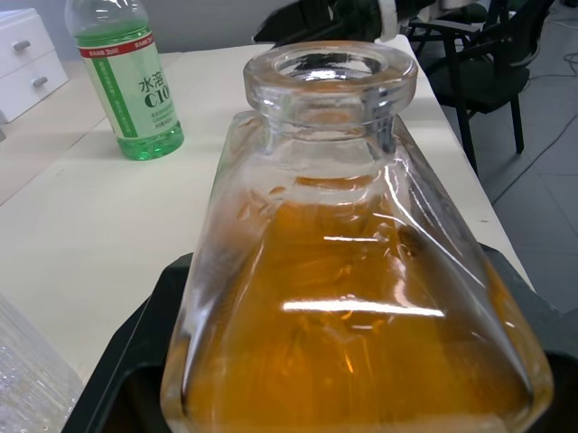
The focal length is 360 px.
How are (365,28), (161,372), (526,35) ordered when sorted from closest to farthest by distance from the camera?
(161,372)
(365,28)
(526,35)

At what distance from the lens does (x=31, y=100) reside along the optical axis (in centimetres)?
49.0

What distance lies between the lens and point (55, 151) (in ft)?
1.24

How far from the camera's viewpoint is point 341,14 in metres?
0.27

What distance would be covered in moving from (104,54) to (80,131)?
161 millimetres

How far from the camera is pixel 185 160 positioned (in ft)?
1.09

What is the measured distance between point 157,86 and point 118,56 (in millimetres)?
38

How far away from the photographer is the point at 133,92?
0.30 metres

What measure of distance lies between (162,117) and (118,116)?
0.04 metres

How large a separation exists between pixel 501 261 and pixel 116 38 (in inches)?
12.31

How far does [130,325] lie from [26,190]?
1.105 feet

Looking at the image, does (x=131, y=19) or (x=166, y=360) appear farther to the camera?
(x=131, y=19)

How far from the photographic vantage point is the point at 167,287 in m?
0.06

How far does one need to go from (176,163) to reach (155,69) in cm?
8.2

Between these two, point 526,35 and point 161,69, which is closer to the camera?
point 161,69

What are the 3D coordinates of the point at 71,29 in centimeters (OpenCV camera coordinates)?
(-17.1, -14.5, 28.3)

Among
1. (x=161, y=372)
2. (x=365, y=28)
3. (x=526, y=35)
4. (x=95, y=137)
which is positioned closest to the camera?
(x=161, y=372)

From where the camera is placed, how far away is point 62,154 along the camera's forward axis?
37.1 centimetres

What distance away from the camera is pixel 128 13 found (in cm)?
28.2

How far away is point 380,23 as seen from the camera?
10.70 inches

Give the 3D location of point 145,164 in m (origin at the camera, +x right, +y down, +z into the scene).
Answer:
(-0.132, -0.045, 0.334)

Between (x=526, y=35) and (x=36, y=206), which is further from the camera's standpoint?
(x=526, y=35)

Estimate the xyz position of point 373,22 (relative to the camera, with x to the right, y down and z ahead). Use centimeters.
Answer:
(6.5, -14.5, 27.2)
